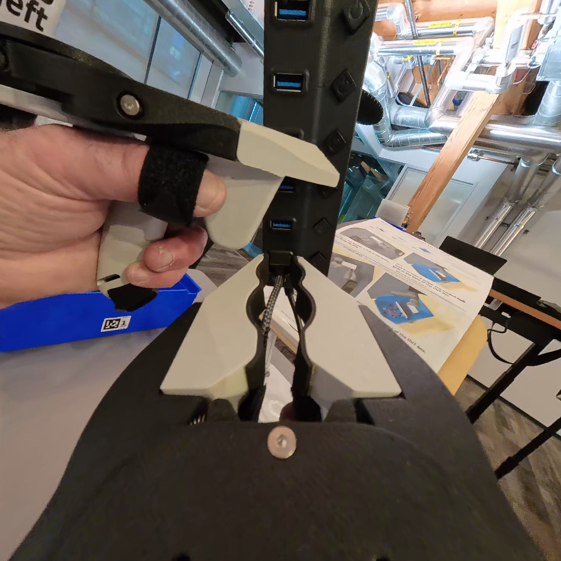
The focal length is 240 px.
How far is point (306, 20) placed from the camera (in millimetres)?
96

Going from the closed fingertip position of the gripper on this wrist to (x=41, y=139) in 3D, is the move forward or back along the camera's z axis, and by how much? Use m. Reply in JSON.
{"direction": "back", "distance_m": 0.068}

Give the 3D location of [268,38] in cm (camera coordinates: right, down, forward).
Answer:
(-0.5, -10.3, 10.0)

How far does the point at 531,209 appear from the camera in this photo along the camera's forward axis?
10.072ft

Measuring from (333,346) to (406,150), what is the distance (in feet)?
14.756

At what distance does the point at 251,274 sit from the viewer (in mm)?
112

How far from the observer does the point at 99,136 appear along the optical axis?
8.9 cm

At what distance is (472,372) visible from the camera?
3522 millimetres

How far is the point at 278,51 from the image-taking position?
10.2 cm

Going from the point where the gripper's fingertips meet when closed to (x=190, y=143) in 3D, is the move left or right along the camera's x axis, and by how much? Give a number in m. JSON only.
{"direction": "left", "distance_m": 0.036}

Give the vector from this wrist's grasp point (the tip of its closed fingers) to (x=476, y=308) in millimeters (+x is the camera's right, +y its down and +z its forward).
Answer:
(295, 57, 202)

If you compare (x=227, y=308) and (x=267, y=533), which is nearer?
(x=267, y=533)

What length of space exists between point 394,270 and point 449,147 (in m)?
2.556

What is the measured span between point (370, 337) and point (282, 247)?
0.079 m

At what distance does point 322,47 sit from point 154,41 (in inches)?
224.17

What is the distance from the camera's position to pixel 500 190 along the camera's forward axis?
3.317 metres

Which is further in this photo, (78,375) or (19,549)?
(78,375)

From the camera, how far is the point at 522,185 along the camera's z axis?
2755 millimetres

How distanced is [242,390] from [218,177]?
9.1cm

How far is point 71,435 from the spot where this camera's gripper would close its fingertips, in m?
0.334

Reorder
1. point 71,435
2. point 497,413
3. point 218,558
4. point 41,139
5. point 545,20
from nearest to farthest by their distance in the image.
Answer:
point 218,558, point 41,139, point 71,435, point 545,20, point 497,413

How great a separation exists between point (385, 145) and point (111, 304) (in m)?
4.023

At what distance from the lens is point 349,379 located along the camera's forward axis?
0.067 meters

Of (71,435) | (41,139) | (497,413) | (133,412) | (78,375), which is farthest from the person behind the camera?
(497,413)

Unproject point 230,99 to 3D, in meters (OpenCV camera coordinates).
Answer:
(-0.982, -3.561, 4.638)

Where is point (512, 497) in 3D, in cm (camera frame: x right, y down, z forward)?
(167.2, 156.5, 169.7)

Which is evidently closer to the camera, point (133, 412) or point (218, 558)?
point (218, 558)
